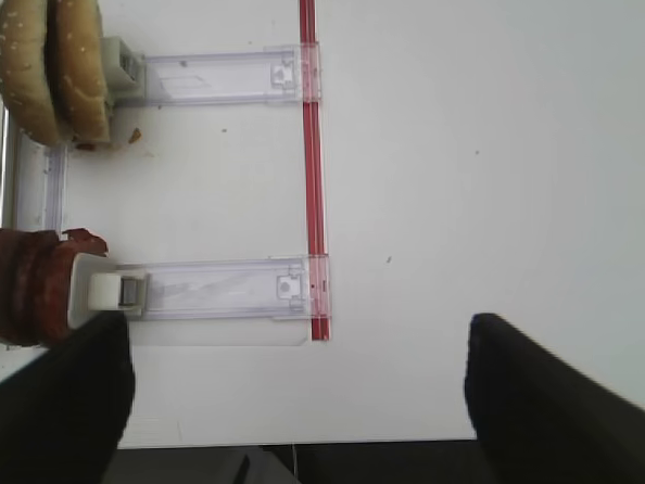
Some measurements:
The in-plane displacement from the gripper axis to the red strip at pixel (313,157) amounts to 1.0 cm to the right and 2.1 cm down.
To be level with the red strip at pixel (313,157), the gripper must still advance 22.7 cm.
